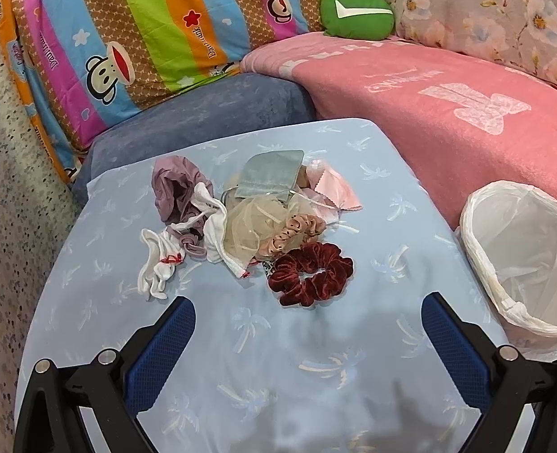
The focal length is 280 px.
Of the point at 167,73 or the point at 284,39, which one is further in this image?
the point at 284,39

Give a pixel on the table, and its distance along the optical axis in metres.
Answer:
[257,394], 0.217 metres

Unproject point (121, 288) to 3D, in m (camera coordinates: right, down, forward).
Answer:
(-0.222, 0.086, 0.336)

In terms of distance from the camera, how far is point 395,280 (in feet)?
0.88

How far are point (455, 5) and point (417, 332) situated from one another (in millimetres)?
1151

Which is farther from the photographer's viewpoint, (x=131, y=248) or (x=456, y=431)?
(x=131, y=248)

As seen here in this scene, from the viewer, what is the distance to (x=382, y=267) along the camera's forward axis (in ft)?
0.93

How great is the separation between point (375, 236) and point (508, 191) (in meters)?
0.23

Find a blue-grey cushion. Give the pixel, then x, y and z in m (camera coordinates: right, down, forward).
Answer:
(212, 116), at (-0.194, -0.311, 0.734)

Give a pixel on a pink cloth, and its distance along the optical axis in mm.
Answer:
[336, 192], 346 mm

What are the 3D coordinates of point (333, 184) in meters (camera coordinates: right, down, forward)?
(0.070, -0.054, 0.349)

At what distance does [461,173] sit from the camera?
1.345 ft

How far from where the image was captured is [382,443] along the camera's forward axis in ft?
0.53

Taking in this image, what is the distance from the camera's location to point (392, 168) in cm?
39.8

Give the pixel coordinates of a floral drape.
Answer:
(526,0)

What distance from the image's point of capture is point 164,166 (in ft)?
1.02

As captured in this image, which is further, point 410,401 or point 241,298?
point 241,298

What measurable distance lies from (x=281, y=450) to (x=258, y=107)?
0.81 metres

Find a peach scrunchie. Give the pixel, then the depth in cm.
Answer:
(291, 231), 26.8 cm

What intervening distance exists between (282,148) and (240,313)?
1.046ft

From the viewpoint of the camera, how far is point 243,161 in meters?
0.49

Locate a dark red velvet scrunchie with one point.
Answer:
[310,273]

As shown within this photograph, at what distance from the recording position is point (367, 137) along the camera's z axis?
18.79 inches
